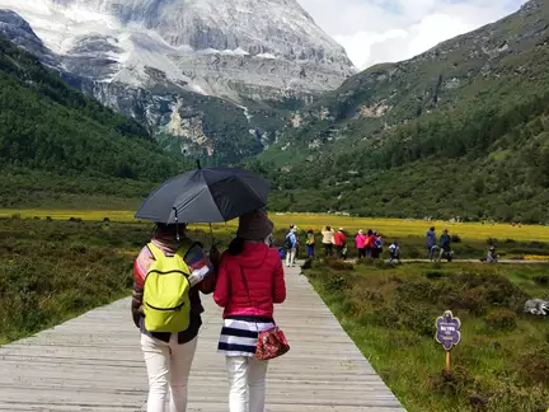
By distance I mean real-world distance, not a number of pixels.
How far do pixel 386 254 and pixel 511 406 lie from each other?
4702cm

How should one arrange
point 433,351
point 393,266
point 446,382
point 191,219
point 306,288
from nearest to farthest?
1. point 191,219
2. point 446,382
3. point 433,351
4. point 306,288
5. point 393,266

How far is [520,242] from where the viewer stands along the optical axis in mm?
77416

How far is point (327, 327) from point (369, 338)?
0.92m

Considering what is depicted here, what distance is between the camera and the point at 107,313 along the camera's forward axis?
21.1m

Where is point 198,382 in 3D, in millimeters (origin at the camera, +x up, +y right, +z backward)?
(-2348, -1023, -12080)

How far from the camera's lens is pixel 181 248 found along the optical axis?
309 inches

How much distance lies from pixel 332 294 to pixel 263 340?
21.9 metres

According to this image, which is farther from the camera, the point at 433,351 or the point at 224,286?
the point at 433,351

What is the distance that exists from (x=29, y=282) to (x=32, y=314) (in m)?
5.87

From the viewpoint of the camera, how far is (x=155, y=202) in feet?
25.4

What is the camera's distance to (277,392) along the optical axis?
11.3 metres

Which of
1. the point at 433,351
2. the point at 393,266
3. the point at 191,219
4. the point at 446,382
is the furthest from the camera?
the point at 393,266

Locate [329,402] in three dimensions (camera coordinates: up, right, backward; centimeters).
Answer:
(-228, 63, -1066)

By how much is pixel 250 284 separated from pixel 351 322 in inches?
575

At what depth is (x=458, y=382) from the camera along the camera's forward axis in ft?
43.2

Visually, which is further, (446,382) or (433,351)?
(433,351)

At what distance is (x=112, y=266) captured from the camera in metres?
36.5

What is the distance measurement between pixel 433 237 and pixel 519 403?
42.3 metres

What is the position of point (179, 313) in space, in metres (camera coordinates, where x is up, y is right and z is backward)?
(-0.91, -0.81, -7.61)

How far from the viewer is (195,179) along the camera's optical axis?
7.73m

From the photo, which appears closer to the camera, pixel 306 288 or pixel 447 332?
pixel 447 332

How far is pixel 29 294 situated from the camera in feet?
71.6
